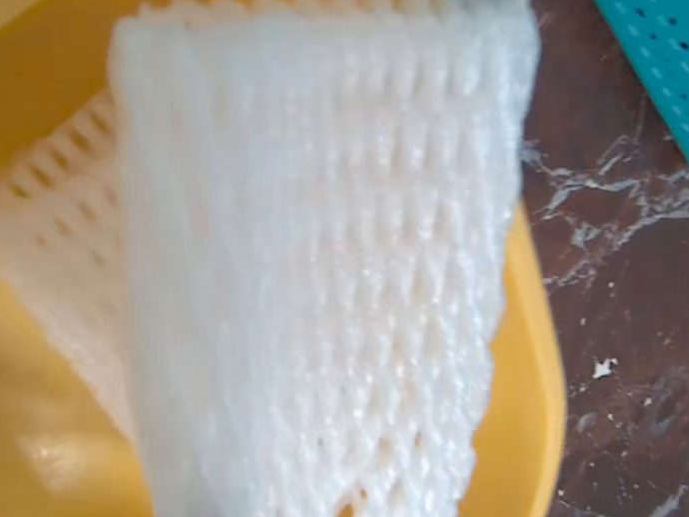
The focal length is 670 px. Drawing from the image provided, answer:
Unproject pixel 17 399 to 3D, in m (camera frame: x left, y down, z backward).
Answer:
(0.072, 0.029, -0.139)

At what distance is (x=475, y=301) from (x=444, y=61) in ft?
0.118

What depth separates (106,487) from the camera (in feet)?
0.528

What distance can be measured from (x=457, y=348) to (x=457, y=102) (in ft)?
0.123

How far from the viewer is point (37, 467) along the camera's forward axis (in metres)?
0.147

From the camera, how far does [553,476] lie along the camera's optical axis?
0.537 ft

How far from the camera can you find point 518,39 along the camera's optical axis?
9.5 centimetres

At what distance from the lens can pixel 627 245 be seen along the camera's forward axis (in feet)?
0.963

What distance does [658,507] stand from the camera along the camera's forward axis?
401 millimetres

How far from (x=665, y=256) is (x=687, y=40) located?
0.432 feet

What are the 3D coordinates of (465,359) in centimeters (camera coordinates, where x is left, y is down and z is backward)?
(-1.8, 1.5, -11.5)

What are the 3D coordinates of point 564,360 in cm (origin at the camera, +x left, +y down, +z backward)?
(-8.2, 3.6, -29.2)

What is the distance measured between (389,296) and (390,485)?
0.032 metres

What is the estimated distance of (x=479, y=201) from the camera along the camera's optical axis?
0.103 meters

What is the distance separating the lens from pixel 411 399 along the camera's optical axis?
0.112 metres

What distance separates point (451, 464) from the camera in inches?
4.86
